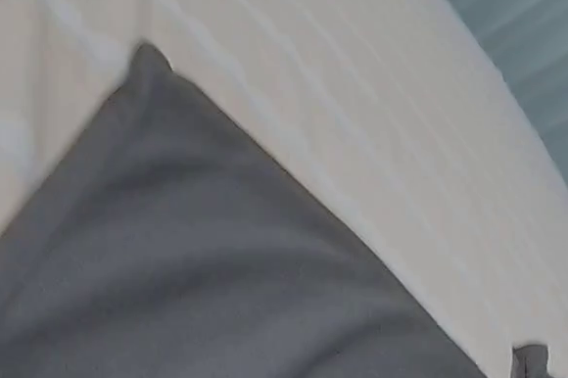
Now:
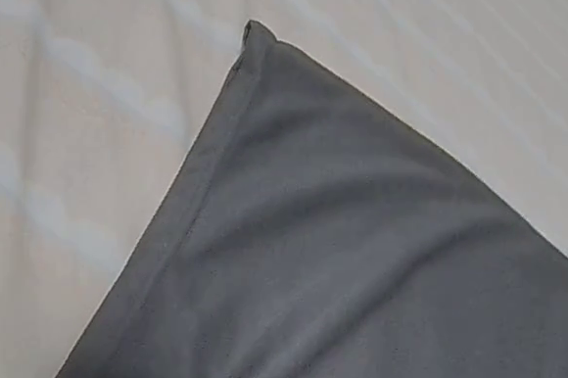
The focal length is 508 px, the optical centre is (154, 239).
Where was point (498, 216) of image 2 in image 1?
[402, 308]
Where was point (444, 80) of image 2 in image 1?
[351, 151]
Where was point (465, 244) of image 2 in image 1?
[367, 339]
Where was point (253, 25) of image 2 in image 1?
[145, 48]
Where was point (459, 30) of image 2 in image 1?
[368, 102]
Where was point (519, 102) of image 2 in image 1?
[423, 185]
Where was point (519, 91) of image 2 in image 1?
[423, 174]
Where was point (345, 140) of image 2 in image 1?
[239, 201]
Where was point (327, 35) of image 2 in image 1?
[229, 78]
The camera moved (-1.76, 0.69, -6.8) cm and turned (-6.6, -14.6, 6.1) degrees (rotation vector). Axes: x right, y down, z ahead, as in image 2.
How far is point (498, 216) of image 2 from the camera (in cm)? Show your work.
Same point in image 1: (402, 308)
Lens distortion: too large to triangulate
Depth by eye ≈ 31.2 cm
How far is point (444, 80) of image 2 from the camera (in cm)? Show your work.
Same point in image 1: (351, 151)
Lens distortion: too large to triangulate
Depth by eye ≈ 35.1 cm
